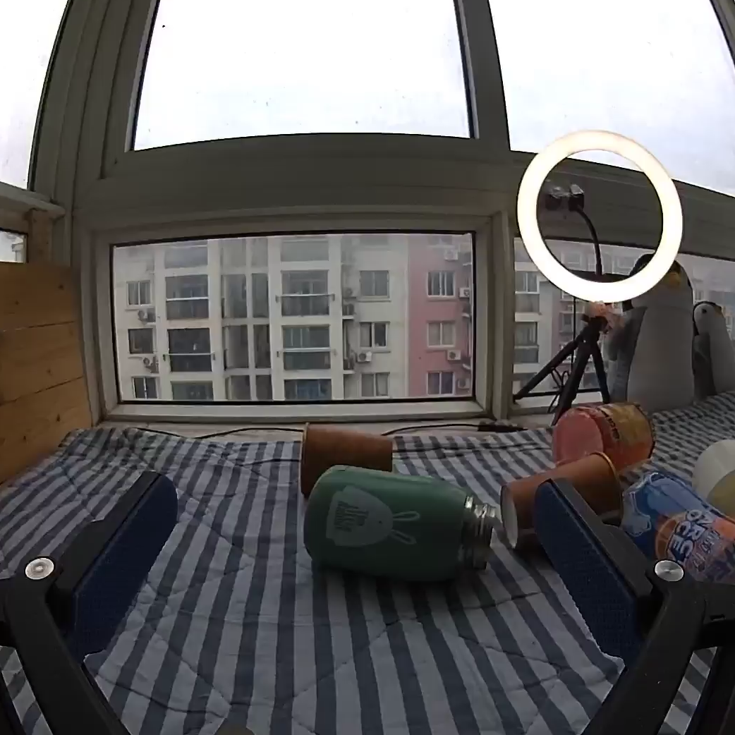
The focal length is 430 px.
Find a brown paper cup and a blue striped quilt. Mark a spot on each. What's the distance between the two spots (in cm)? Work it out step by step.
Brown paper cup: at (327, 446), depth ≈ 39.1 cm
Blue striped quilt: at (480, 676), depth ≈ 17.3 cm
Difference across the image ≈ 12.3 cm
Depth difference = 39.1 − 17.3 = 21.8 cm
Straight-line distance = √(difference across the image² + depth difference²) = √(12.3² + 21.8²) = 25.0 cm
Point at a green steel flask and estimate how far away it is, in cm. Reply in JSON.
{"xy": [379, 523], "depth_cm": 26.0}
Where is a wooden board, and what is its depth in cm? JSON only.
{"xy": [6, 367], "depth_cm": 42.4}
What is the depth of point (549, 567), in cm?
26.6
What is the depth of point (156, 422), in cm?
66.2
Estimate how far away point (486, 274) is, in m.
0.68
